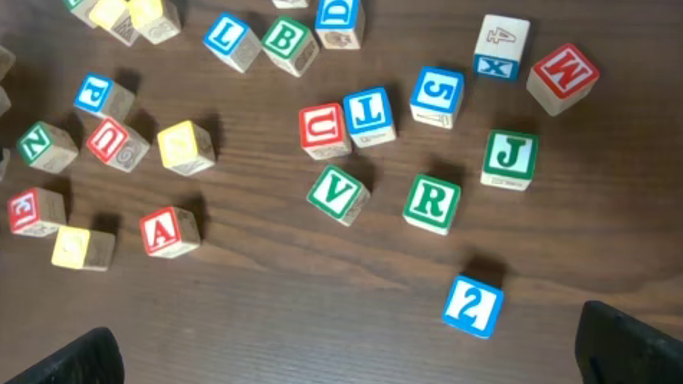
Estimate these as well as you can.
Looking at the yellow block near column 71, row 245, you'd find the gripper off to the right in this shot.
from the camera's view, the green cube near column 508, row 166 is, relative to the yellow block near column 71, row 245, on the right.
Looking at the image, the green cube near column 508, row 166 is positioned relative to the yellow block near column 71, row 245 in this vertical direction: up.
